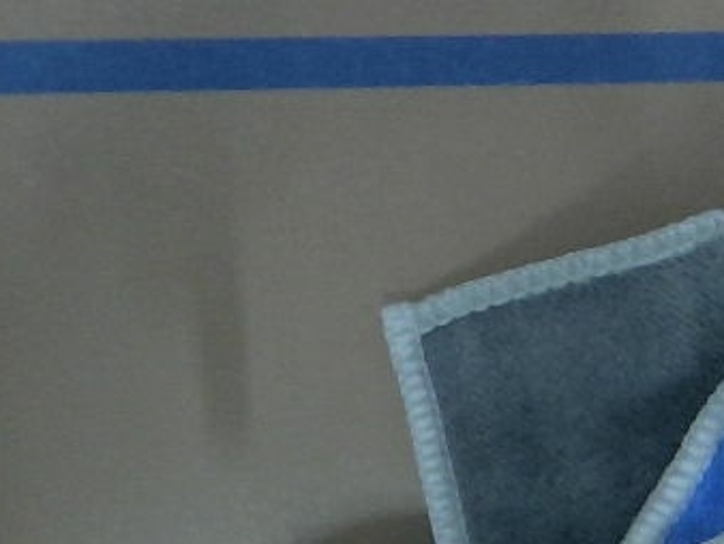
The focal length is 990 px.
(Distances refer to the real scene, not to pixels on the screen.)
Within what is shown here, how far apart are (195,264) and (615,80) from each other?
0.300ft

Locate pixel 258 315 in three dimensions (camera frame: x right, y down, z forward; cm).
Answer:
(-2.0, 0.9, 19.9)

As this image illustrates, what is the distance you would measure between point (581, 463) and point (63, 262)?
0.110 m

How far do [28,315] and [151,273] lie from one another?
0.080 ft

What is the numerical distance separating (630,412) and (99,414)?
105 mm

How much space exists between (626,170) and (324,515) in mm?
93

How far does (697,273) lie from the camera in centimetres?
19.7

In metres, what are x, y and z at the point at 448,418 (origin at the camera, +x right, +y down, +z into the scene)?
(0.017, 0.029, 0.200)

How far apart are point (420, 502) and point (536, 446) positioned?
26mm

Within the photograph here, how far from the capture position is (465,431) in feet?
0.659

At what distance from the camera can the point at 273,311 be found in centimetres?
19.9

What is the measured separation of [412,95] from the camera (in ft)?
0.636

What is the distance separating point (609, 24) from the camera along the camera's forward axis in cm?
19.4

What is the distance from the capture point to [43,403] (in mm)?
199

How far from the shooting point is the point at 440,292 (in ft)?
0.657

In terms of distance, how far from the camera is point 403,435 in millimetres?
205

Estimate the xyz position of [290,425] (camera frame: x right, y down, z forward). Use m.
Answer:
(-0.014, 0.030, 0.202)

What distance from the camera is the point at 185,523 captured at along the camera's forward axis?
0.669ft
